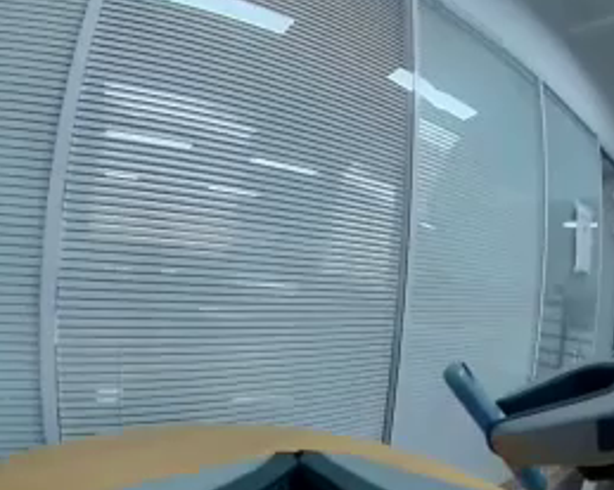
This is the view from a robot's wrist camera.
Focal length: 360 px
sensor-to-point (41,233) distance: 72.5 cm
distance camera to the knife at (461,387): 19.4 cm
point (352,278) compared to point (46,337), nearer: Point (46,337)
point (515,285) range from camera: 165.2 cm
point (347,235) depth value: 114.7 cm
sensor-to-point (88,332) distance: 76.4 cm
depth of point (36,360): 69.6 cm
